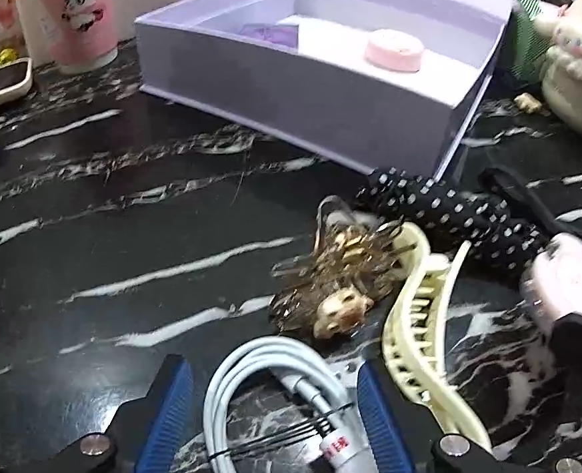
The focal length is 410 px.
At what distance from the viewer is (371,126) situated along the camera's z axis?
0.206m

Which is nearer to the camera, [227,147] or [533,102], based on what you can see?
[227,147]

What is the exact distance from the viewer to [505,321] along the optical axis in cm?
16.5

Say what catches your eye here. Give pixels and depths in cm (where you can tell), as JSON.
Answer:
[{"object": "gold clip", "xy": [338, 276], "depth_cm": 14.4}, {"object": "coiled white cable", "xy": [291, 444]}]

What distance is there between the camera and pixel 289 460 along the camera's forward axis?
0.406 feet

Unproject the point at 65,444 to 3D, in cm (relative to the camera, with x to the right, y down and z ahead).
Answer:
(-8.2, 7.5, 11.8)

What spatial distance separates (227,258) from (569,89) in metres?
0.309

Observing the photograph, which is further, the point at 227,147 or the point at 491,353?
the point at 227,147

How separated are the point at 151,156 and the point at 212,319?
4.70 inches

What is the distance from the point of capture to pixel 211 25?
1.021 feet

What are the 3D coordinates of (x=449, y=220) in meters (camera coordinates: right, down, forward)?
(0.072, -0.008, 0.176)

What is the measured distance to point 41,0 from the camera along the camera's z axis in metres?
0.251

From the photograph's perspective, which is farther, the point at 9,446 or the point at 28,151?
the point at 28,151

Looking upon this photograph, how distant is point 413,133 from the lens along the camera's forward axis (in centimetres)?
19.4

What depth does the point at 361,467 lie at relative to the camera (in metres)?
0.119

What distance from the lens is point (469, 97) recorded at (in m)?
0.210

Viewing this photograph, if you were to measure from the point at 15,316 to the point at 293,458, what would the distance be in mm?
135

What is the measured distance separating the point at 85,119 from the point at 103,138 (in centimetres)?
3.7
